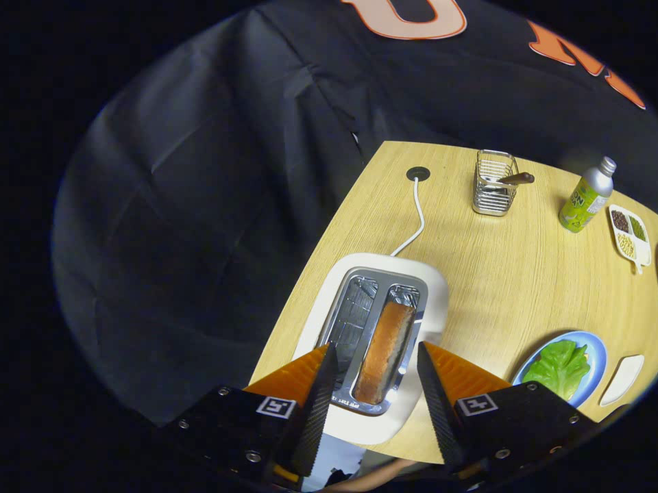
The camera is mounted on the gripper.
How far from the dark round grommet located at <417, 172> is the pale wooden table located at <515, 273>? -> Roughly 33.8 cm
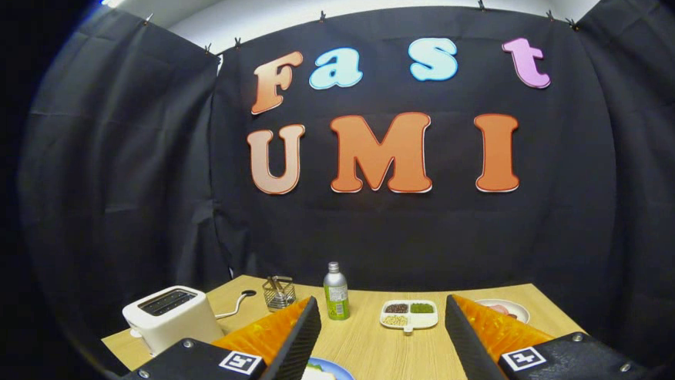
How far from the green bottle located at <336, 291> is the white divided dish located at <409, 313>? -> Roughly 21.1 cm
